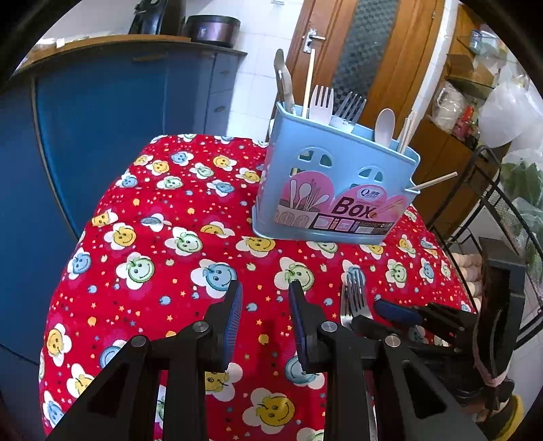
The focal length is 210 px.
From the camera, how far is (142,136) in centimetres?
53.6

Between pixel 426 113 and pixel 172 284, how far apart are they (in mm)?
1505

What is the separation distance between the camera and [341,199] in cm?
19.8

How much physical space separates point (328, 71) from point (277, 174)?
1.27 m

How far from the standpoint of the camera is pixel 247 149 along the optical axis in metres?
0.38

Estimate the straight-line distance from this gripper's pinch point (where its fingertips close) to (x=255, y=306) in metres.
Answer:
0.06

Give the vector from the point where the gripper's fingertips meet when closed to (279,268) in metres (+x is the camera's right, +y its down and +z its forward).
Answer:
(0.012, -0.001, 0.066)

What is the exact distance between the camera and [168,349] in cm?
6.6

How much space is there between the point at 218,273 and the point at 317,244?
11.2 centimetres

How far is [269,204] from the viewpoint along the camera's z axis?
0.21 m

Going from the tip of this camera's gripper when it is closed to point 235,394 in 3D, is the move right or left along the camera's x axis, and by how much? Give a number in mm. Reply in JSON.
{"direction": "left", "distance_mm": 23}

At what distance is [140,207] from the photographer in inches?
8.94

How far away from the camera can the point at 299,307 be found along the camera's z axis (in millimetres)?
96

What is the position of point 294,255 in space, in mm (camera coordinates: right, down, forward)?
(27, 23, 209)

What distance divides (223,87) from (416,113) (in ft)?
4.01

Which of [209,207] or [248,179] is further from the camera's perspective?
[248,179]

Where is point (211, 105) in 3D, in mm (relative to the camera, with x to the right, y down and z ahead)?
(-301, -684, 954)

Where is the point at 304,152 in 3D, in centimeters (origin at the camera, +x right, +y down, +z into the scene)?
(3.2, -6.8, 16.9)

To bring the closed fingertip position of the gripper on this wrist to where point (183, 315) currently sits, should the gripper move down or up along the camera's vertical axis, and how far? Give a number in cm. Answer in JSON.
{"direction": "down", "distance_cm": 3.3}

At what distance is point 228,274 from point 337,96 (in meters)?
1.35

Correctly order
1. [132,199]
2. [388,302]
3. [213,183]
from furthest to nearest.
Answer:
[213,183]
[132,199]
[388,302]

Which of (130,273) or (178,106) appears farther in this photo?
(178,106)

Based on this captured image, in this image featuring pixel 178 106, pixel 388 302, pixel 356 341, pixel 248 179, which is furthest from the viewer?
pixel 178 106

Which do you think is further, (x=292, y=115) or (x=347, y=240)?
(x=347, y=240)

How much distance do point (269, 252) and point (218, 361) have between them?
145 millimetres

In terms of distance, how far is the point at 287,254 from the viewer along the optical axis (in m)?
0.21

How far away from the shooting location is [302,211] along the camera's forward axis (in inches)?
8.38
